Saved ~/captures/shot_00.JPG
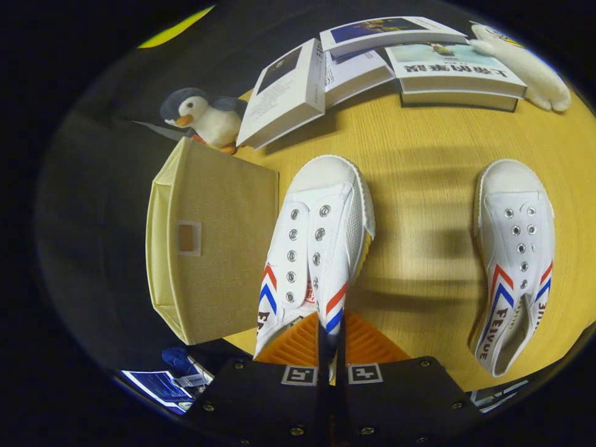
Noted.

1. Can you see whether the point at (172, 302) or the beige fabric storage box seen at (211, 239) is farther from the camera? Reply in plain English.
My answer is the point at (172, 302).
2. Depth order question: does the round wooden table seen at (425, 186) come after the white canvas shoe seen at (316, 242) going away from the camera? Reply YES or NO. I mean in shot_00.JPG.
YES
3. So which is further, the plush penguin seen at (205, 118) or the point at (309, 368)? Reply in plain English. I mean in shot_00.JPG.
The plush penguin seen at (205, 118) is further.
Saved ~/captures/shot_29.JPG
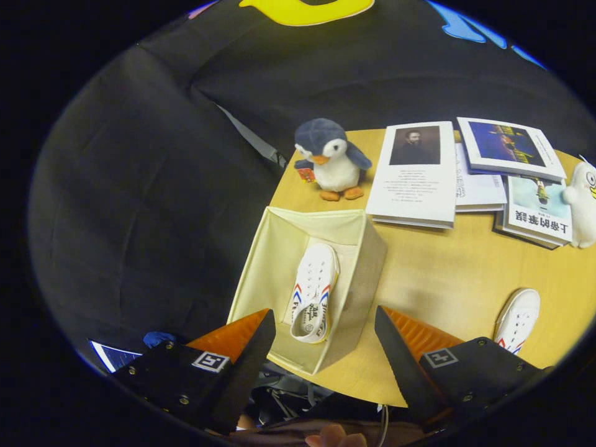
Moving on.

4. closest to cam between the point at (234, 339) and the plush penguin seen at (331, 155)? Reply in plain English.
The point at (234, 339) is nearer the lens.
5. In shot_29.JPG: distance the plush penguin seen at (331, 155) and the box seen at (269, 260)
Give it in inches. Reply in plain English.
That's roughly 10.1 inches.
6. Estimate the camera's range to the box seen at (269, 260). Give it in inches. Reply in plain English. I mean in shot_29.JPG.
15.1 inches, roughly.
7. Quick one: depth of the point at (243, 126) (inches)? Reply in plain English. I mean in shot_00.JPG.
12.3 inches.
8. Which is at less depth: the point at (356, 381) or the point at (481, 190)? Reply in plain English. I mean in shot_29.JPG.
Going with the point at (481, 190).
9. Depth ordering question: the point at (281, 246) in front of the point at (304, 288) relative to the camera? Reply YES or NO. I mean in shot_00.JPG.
NO
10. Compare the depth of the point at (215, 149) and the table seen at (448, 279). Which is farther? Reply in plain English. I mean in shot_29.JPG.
The farther one is the point at (215, 149).
